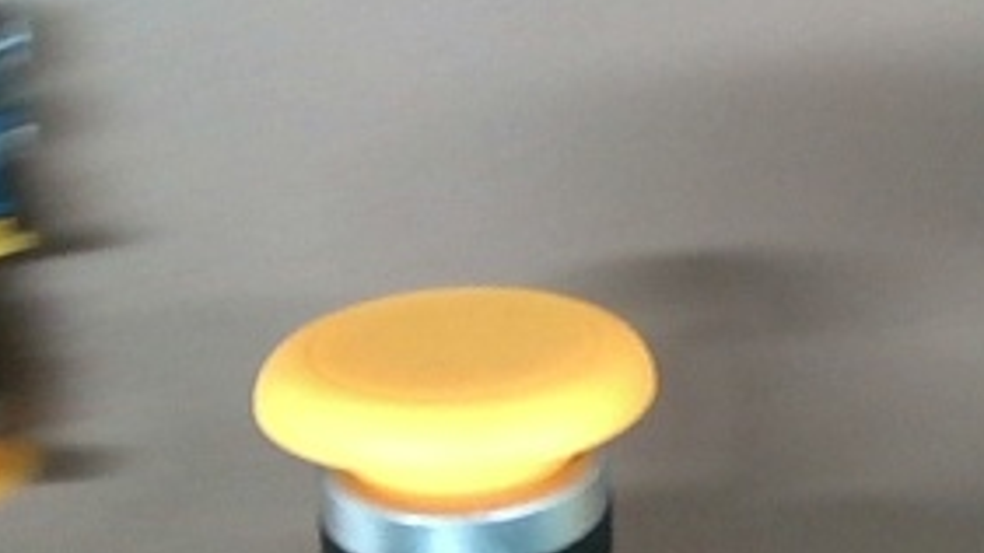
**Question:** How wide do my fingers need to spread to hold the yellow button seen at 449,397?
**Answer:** Around 3.7 centimeters, I'd say.

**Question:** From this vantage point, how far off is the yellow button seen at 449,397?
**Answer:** 12.2 centimeters from the camera.

